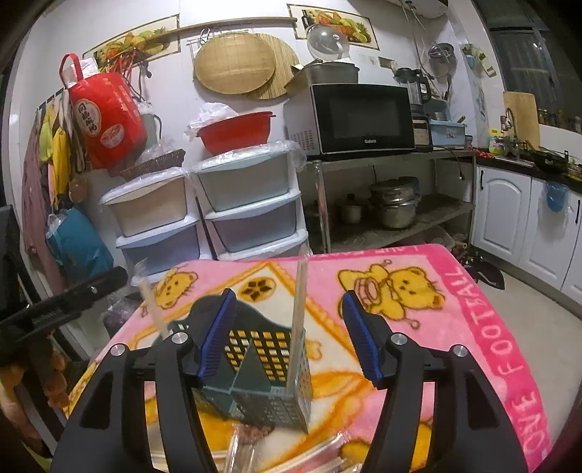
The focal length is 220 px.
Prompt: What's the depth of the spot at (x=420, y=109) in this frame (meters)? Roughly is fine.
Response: 0.81 meters.

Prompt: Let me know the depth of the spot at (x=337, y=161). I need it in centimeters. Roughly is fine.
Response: 72 centimeters.

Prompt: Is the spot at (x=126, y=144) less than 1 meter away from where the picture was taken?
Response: Yes.

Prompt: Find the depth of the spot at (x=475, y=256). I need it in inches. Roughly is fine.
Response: 45 inches.

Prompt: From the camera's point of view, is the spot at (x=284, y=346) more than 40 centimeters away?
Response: No.

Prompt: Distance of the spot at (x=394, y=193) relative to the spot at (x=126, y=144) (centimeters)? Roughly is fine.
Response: 113 centimeters.

